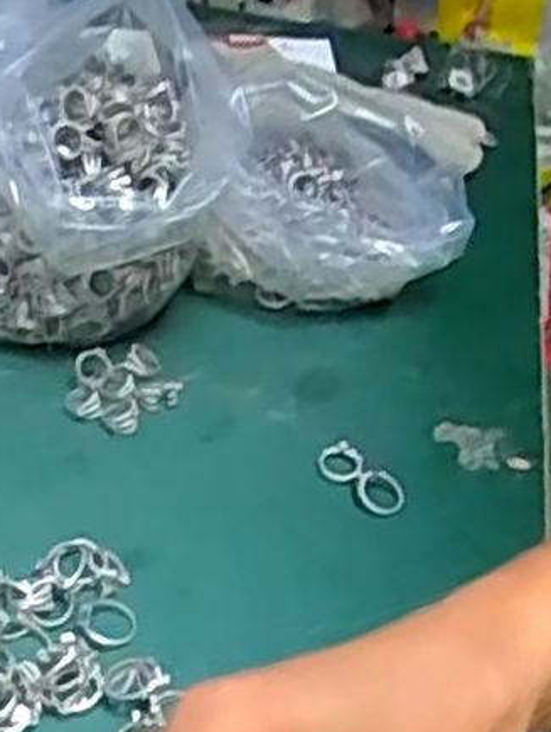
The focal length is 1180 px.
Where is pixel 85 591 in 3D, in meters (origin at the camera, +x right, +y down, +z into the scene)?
(-0.076, 0.090, 0.460)

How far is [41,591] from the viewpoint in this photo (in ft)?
1.487

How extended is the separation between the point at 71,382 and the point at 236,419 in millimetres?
82

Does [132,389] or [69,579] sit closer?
[69,579]

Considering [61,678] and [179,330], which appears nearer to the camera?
[61,678]

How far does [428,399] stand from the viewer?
1.965ft

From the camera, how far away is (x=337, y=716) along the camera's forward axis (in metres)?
0.252

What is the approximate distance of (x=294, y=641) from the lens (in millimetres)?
471

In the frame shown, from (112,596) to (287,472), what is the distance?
11.6 centimetres

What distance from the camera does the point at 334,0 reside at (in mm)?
1922

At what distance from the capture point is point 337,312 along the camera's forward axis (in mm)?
642

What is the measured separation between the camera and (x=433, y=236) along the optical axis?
63.4cm

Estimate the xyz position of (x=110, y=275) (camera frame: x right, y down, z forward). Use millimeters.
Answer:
(-78, -43, 556)

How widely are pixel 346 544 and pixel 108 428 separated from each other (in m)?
0.122

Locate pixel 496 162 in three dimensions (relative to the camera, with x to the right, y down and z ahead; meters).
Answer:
(0.140, -0.130, 0.783)

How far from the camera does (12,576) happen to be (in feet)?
1.506

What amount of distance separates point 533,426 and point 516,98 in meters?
0.365

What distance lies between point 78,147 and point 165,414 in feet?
0.445

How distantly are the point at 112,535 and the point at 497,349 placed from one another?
0.247 metres

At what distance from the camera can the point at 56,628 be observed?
1.459ft
